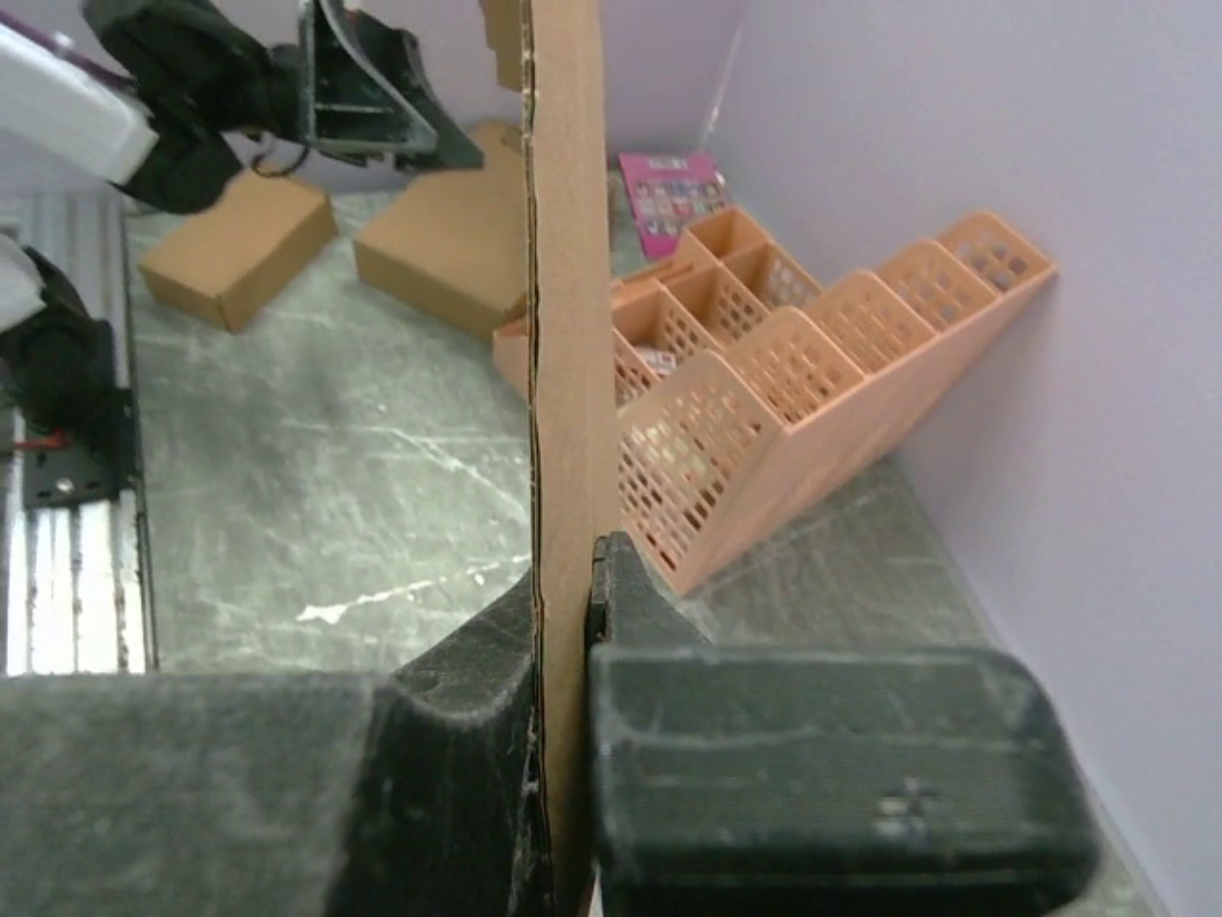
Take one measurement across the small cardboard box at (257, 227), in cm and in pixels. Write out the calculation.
True size ≈ 18.7 cm
Edge pixels: (178, 307), (302, 183)
Apparent size = √((302 - 178)² + (307 - 183)²) = 175 px
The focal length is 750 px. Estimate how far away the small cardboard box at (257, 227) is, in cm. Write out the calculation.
Depth = focal length × true size / apparent size = 750 × 18.7 / 175 = 80.1 cm
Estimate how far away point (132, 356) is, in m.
0.717
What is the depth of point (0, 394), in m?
0.653
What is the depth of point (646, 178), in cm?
99.4
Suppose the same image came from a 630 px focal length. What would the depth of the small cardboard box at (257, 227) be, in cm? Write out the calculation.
Depth = focal length × true size / apparent size = 630 × 18.7 / 175 = 67.3 cm
